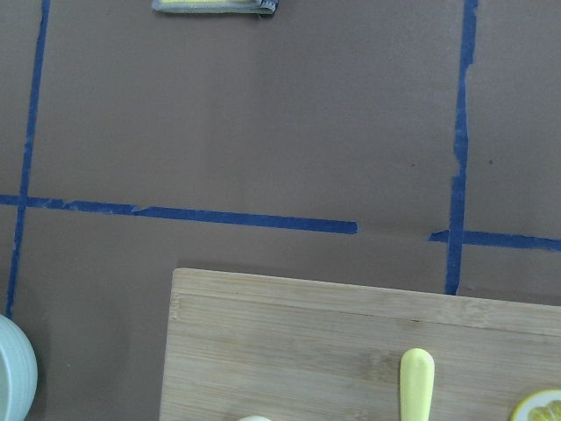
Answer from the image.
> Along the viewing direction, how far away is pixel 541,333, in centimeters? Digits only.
27
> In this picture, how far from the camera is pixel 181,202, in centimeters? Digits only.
36
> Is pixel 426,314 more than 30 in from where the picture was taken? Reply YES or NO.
NO
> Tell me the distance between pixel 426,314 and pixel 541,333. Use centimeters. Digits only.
7
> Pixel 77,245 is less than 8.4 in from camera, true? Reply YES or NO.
NO
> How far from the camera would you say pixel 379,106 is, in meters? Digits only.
0.32
